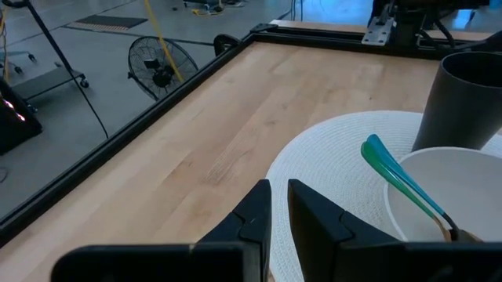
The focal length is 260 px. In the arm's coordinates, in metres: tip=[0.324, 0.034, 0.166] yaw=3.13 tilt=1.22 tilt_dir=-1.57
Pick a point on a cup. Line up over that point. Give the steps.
Cup: at (460, 124)
Where the gripper would land: below the picture
Error right in the picture ≈ 0.193 m
Error up in the picture ≈ 0.133 m
Picture right, in the arm's axes = (cos(yaw), sin(yaw)) = (cos(3.13), sin(3.13)) = (-1.000, 0.012)
Picture up, in the arm's axes = (-sin(yaw), cos(yaw)) = (-0.012, -1.000)
Move = error right * picture right + error up * picture up = 0.193 * (-1.000, 0.012) + 0.133 * (-0.012, -1.000) = (-0.195, -0.131) m
New position = tip + move = (0.324, 0.034) + (-0.195, -0.131) = (0.129, -0.097) m
Distance to move = sqrt((-0.195)^2 + (-0.131)^2) = 0.235 m
Already lined up (within 0.02 m)? 0.235 >= 0.02, so no
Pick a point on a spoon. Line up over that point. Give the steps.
Spoon: at (370, 155)
Where the gripper would land: below the picture
Error right in the picture ≈ 0.091 m
Error up in the picture ≈ 0.095 m
Picture right, in the arm's axes = (cos(yaw), sin(yaw)) = (cos(3.13), sin(3.13)) = (-1.000, 0.012)
Picture up, in the arm's axes = (-sin(yaw), cos(yaw)) = (-0.012, -1.000)
Move = error right * picture right + error up * picture up = 0.091 * (-1.000, 0.012) + 0.095 * (-0.012, -1.000) = (-0.092, -0.094) m
New position = tip + move = (0.324, 0.034) + (-0.092, -0.094) = (0.232, -0.060) m
Distance to move = sqrt((-0.092)^2 + (-0.094)^2) = 0.132 m
Already lined up (within 0.02 m)? 0.132 >= 0.02, so no
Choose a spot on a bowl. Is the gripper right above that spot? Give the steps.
Bowl: at (456, 172)
Where the gripper would land: below the picture
Error right in the picture ≈ 0.186 m
Error up in the picture ≈ 0.101 m
Picture right, in the arm's axes = (cos(yaw), sin(yaw)) = (cos(3.13), sin(3.13)) = (-1.000, 0.012)
Picture up, in the arm's axes = (-sin(yaw), cos(yaw)) = (-0.012, -1.000)
Move = error right * picture right + error up * picture up = 0.186 * (-1.000, 0.012) + 0.101 * (-0.012, -1.000) = (-0.187, -0.099) m
New position = tip + move = (0.324, 0.034) + (-0.187, -0.099) = (0.137, -0.065) m
Distance to move = sqrt((-0.187)^2 + (-0.099)^2) = 0.212 m
Lined up (within 0.02 m)? 0.212 >= 0.02, so no
